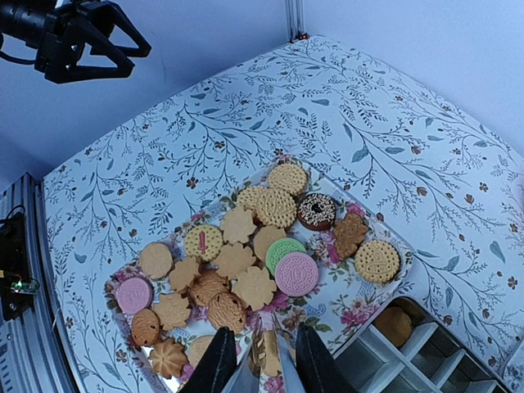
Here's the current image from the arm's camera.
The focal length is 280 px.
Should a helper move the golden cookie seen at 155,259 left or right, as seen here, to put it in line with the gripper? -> right
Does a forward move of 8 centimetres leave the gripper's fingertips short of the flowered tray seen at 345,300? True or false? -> true
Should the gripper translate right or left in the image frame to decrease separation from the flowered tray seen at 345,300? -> right
